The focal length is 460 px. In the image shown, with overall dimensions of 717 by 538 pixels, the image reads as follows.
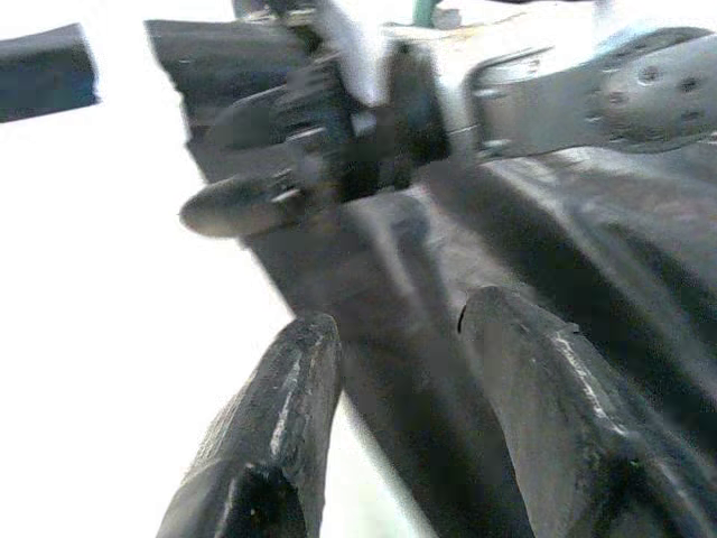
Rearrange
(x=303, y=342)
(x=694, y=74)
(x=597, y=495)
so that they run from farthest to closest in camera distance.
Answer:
(x=694, y=74) → (x=303, y=342) → (x=597, y=495)

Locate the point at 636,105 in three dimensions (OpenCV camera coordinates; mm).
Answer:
(95, -56, 159)

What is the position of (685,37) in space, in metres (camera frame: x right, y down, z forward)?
(0.103, -0.074, 0.147)

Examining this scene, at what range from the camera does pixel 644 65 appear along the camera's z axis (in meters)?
0.15

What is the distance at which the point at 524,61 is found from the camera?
16.7 centimetres

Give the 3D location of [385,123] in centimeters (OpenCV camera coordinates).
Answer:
(1.0, -5.9, 18.7)

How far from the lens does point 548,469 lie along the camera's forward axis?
68 millimetres

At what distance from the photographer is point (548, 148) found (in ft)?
0.60

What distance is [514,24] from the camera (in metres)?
0.17

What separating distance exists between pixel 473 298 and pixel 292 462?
58mm

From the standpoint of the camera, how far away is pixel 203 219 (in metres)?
0.19

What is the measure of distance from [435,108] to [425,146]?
0.02 m

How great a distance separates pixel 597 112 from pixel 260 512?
172mm

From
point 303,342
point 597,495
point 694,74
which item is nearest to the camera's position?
point 597,495

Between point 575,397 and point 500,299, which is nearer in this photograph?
point 575,397

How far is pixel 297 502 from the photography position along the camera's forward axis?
6.1cm

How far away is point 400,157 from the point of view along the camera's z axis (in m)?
0.19

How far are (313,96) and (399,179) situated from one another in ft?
0.17

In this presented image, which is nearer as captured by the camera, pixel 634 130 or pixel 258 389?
pixel 258 389

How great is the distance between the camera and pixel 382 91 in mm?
181

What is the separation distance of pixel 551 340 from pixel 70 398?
0.521ft

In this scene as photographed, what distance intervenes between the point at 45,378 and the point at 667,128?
236 millimetres
